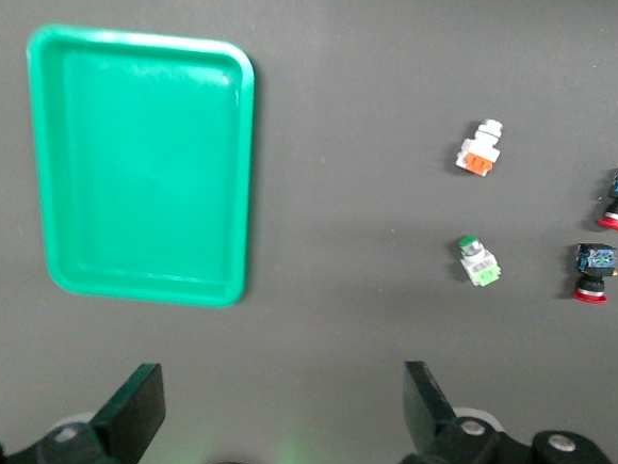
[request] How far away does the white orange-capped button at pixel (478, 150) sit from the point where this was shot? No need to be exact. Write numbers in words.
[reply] nineteen inches
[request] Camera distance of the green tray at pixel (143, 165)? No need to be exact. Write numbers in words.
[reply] twenty-one inches
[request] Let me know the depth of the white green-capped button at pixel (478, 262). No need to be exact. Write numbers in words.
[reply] twenty-one inches
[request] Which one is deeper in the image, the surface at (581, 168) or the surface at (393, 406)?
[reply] the surface at (393, 406)
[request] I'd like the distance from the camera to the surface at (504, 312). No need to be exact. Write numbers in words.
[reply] twenty-three inches
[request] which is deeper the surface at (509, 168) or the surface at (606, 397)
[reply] the surface at (606, 397)
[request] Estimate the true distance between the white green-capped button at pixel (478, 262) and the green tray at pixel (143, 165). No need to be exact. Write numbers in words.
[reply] eighteen inches
